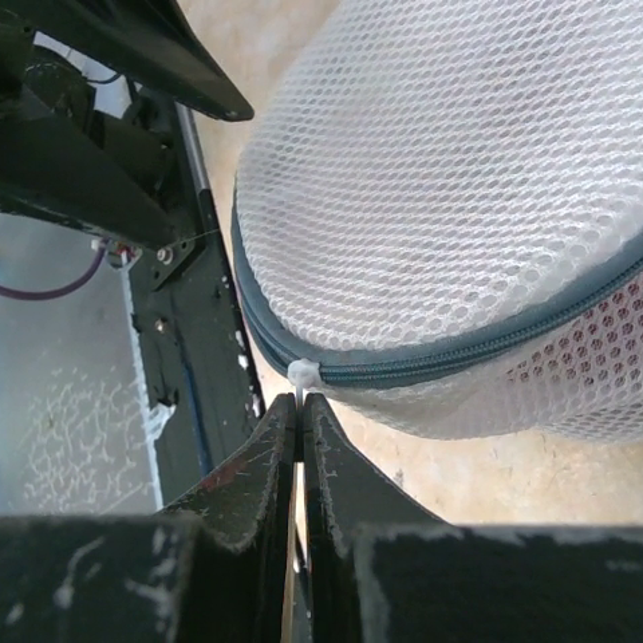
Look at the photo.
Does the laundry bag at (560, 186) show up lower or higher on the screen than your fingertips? In the camera image, the laundry bag at (560, 186) appears higher than the fingertips.
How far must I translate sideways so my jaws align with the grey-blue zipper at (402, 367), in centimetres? Probably 2 cm to the right.
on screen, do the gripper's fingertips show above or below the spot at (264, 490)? The gripper's fingertips appear above the spot at (264, 490) in the photo.
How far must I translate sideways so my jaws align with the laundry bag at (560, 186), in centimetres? Probably 6 cm to the right.
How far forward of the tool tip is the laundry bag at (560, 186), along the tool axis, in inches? The laundry bag at (560, 186): 1 in.
